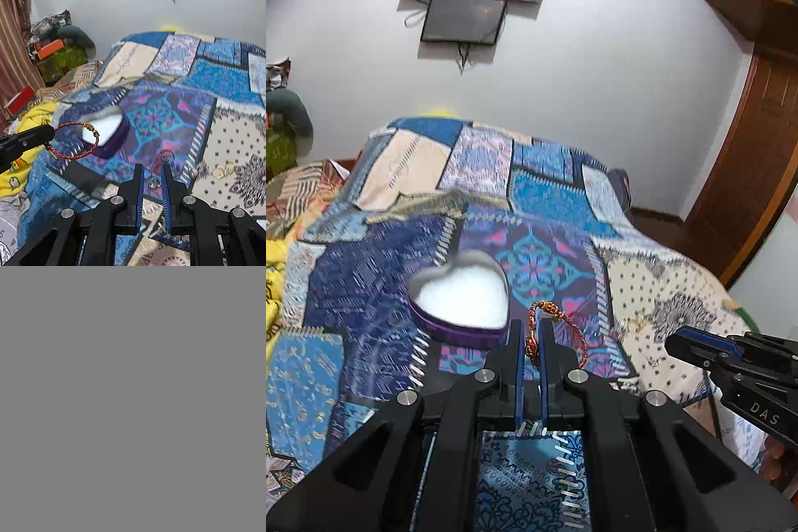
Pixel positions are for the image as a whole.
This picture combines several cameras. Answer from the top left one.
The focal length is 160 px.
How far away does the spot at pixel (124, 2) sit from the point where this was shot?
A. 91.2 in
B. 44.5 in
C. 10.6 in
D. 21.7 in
B. 44.5 in
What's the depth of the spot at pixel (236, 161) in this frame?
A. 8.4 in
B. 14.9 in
A. 8.4 in
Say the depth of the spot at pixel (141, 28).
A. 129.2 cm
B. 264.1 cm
A. 129.2 cm
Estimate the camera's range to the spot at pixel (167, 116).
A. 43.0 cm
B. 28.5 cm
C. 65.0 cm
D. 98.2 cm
B. 28.5 cm
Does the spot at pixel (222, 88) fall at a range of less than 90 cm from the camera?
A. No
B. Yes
B. Yes
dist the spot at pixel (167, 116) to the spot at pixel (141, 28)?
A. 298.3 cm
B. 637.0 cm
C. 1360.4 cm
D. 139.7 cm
D. 139.7 cm
